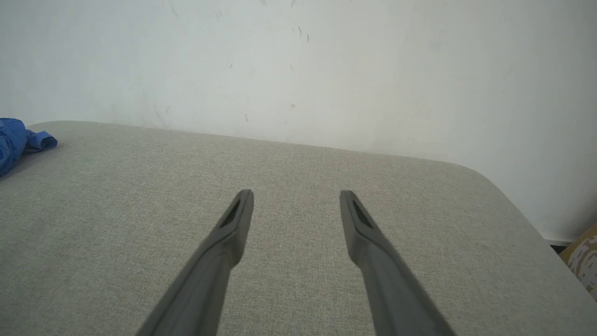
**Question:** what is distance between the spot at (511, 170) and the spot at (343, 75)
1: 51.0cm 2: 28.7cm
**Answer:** 1: 51.0cm

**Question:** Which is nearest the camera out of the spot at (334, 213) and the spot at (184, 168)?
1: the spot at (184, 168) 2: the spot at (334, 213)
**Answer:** 2: the spot at (334, 213)

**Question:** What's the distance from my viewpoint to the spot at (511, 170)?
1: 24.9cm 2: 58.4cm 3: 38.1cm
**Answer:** 2: 58.4cm

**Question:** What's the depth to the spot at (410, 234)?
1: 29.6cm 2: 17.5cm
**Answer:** 1: 29.6cm

